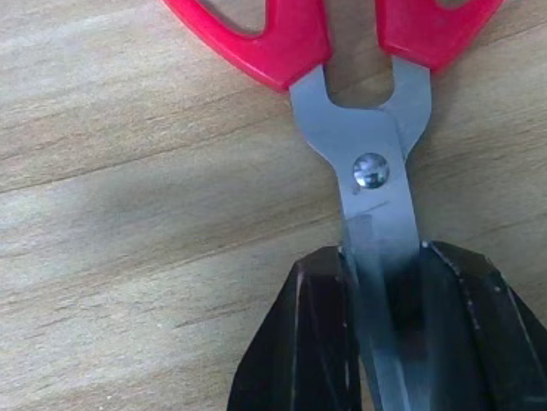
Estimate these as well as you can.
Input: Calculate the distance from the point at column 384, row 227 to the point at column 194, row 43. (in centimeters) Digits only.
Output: 5.4
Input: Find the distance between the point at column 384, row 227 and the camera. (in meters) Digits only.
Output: 0.104
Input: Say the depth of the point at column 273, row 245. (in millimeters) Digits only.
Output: 113
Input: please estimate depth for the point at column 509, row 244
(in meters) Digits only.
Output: 0.107
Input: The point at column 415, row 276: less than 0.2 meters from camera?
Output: yes
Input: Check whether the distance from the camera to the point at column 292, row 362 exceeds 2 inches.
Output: yes
